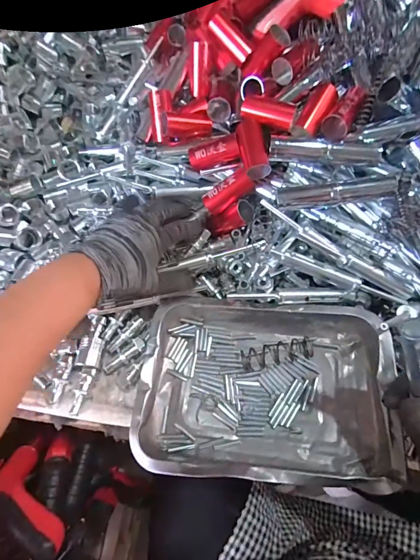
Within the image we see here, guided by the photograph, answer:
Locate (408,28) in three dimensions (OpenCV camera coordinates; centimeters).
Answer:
(22.4, -28.4, 38.9)

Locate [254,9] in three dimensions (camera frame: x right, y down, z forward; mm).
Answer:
(57, -349, 444)

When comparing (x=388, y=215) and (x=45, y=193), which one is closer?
(x=388, y=215)

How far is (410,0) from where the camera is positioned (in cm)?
40.2

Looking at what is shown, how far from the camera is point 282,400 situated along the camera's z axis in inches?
14.51

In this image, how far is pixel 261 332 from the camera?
41.0cm

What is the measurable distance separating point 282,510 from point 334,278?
378mm

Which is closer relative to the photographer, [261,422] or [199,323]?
[261,422]

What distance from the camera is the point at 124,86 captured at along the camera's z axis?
514 mm

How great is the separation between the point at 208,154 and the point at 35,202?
253mm

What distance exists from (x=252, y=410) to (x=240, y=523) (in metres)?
0.187

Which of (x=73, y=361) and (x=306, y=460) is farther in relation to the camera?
(x=73, y=361)

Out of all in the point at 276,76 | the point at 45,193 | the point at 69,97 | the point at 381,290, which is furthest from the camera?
the point at 69,97

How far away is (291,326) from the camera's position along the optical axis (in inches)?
15.94

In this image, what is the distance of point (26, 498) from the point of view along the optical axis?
0.396m

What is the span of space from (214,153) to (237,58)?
13.6cm

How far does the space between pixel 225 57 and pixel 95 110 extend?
208 millimetres

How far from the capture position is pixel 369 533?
21.10 inches

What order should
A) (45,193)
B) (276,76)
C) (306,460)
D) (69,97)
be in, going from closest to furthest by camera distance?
1. (306,460)
2. (276,76)
3. (45,193)
4. (69,97)

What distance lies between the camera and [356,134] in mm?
405

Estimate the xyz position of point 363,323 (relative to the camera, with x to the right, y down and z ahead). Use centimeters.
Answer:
(16.4, 4.6, 36.8)

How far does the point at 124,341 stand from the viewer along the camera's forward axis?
1.315 ft

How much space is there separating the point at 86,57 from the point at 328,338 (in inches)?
22.85
